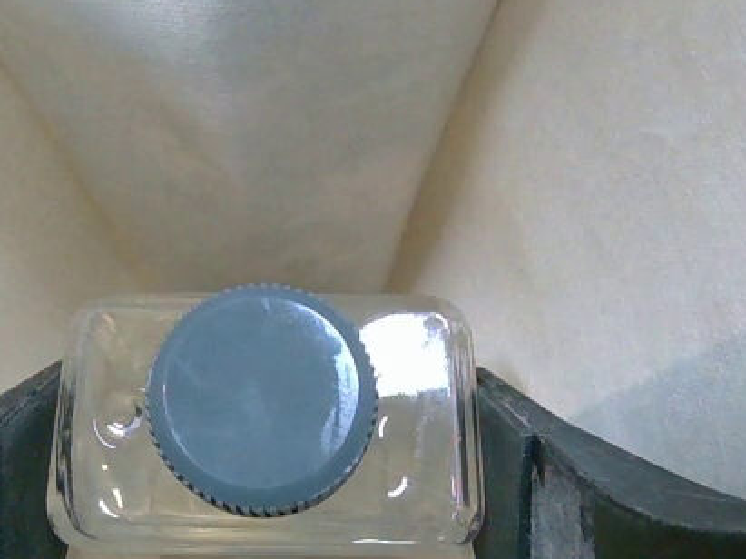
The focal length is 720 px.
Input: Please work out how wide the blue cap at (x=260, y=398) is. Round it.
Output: approx. 3 centimeters
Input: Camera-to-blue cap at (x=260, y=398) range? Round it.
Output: approx. 11 centimeters
